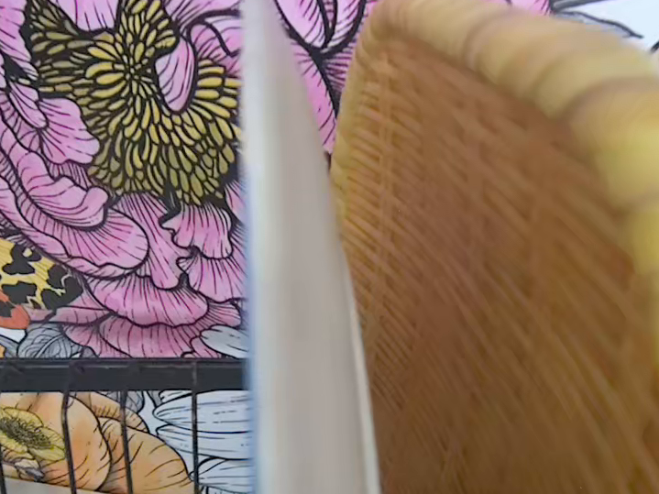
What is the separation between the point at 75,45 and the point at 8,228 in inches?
4.43

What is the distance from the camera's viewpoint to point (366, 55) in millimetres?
171

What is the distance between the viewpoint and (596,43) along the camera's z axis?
0.075 meters

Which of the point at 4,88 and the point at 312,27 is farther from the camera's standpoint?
the point at 4,88

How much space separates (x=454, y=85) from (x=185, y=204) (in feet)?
0.780

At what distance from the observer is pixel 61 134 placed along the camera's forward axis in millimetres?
320

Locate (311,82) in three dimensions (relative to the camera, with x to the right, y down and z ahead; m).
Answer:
(-0.007, -0.062, 0.287)

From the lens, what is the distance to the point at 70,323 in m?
0.388

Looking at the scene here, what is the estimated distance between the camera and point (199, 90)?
29.7cm

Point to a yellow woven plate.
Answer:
(548, 432)

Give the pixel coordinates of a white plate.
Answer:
(310, 479)

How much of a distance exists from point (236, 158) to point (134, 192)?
5.9cm

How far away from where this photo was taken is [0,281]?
377mm

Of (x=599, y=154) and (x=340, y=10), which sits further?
(x=340, y=10)

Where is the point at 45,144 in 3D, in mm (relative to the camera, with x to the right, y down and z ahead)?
(-136, -42, 323)

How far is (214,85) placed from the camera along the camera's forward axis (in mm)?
294

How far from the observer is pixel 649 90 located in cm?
6.4

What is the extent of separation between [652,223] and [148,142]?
28.5 centimetres
